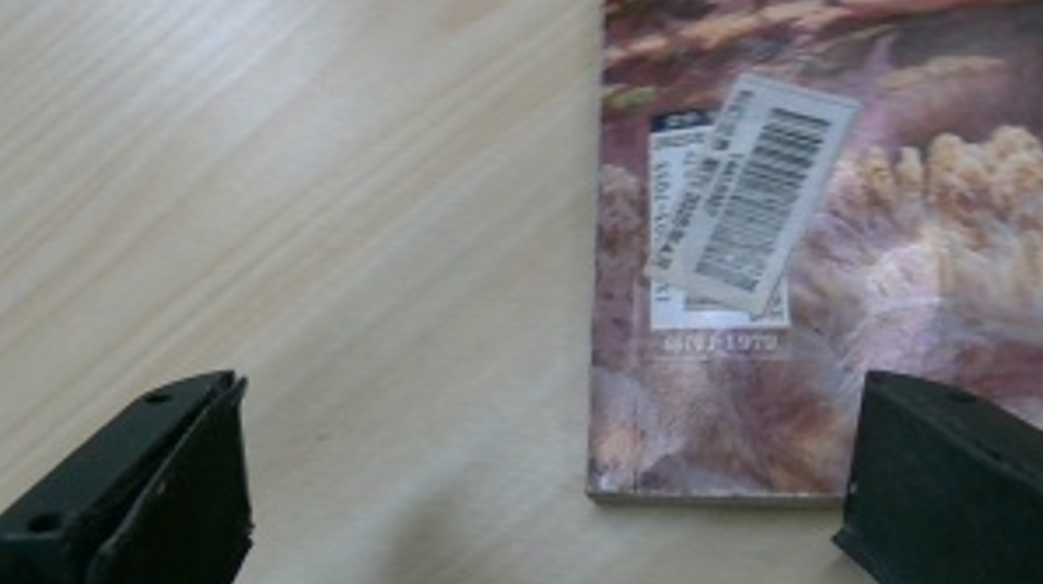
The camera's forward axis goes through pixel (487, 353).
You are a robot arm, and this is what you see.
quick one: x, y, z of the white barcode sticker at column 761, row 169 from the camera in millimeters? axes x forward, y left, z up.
(126, -46, 31)
